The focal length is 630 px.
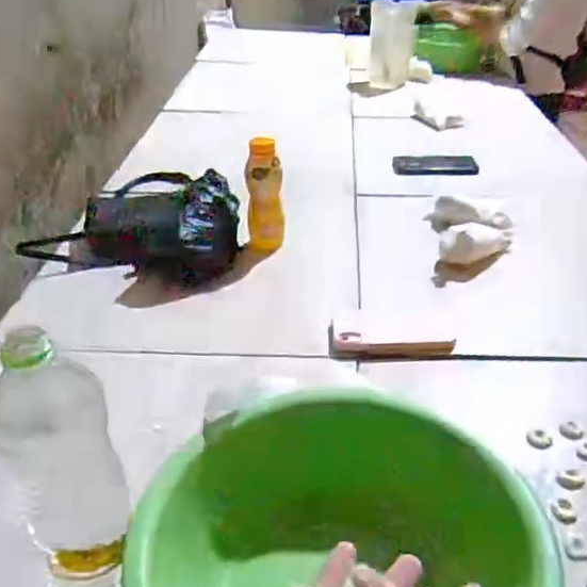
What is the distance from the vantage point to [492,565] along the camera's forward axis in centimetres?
45.9

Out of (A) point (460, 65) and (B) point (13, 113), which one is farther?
(A) point (460, 65)

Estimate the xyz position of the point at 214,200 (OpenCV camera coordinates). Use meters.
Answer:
(-0.121, -0.142, 0.965)

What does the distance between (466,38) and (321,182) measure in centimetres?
90.4

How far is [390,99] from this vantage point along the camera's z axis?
171.7 cm

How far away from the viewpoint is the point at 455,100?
168.0cm

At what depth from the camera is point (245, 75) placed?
183.3 cm

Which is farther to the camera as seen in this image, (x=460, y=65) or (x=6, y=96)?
(x=460, y=65)

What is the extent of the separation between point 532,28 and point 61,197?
1.463 meters

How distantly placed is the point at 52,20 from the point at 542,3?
4.466 feet

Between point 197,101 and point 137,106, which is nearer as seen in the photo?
point 197,101

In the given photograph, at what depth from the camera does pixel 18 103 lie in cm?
164.7

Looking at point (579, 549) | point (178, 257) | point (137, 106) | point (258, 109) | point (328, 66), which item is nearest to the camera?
point (579, 549)

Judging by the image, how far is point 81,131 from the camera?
6.221 feet

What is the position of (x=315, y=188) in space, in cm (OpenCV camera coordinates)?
(4.3, -20.5, 122.2)

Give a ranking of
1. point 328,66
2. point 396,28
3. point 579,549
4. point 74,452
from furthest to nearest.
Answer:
1. point 328,66
2. point 396,28
3. point 579,549
4. point 74,452

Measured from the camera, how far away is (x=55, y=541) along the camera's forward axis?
1.475ft

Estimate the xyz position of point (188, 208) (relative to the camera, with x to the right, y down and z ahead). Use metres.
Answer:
(-0.160, -0.129, 0.955)

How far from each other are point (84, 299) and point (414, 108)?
1.008 meters

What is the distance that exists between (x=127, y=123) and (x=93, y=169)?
0.821 feet

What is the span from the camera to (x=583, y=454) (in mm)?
614

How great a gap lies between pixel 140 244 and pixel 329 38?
5.388 ft

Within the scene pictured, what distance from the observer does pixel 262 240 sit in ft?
3.139
